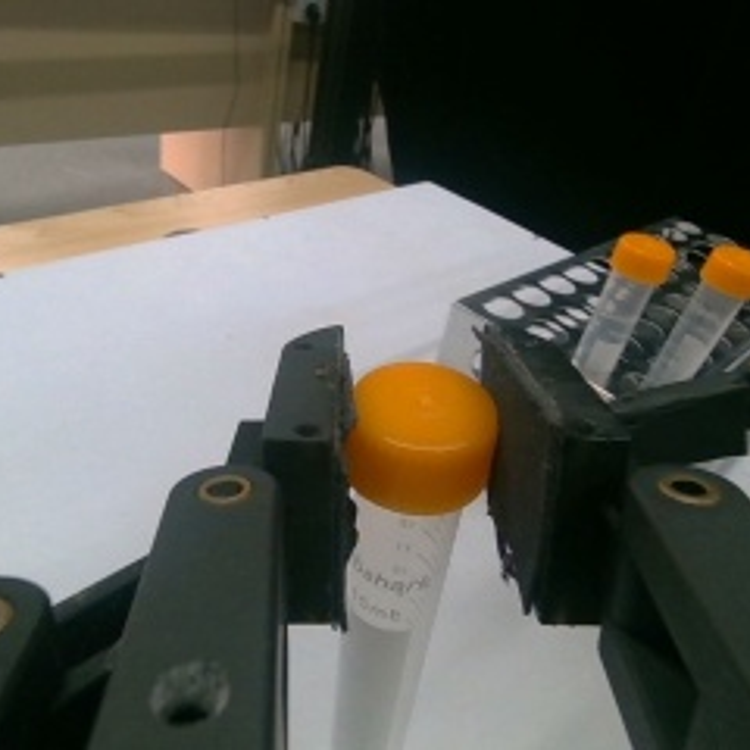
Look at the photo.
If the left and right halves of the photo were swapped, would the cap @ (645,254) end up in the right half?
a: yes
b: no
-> b: no
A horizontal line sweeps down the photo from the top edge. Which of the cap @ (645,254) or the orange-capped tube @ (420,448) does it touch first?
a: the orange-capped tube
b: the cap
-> b: the cap
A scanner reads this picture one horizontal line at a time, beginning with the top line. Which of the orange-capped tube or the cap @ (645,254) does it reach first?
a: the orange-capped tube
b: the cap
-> b: the cap
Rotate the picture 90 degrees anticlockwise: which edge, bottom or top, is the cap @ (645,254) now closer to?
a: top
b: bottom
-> a: top
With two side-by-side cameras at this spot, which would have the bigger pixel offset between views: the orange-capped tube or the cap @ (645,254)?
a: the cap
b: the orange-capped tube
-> b: the orange-capped tube
